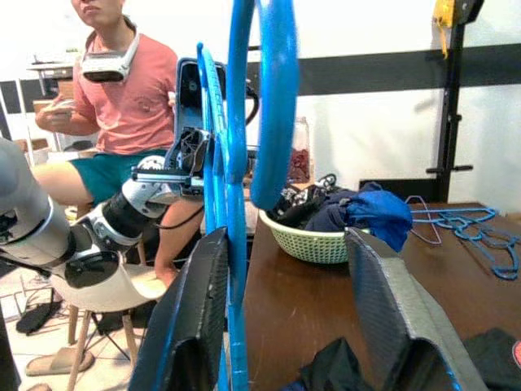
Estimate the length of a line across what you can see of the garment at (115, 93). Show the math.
True span ≈ 33.3 cm
Edges: (74, 91), (167, 96)
Span in the image = √((167 − 74)² + (96 − 91)²) = 93 px
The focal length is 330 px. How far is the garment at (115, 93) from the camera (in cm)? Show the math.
Distance from the camera = focal length × true span ÷ span in the image = 330 × 33.3 ÷ 93 = 118.2 cm
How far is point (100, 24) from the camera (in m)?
1.003
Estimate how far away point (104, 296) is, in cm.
99.5
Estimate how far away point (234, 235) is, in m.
0.100
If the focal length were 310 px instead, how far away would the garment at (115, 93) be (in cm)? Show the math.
Distance from the camera = focal length × true span ÷ span in the image = 310 × 33.3 ÷ 93 = 111.0 cm
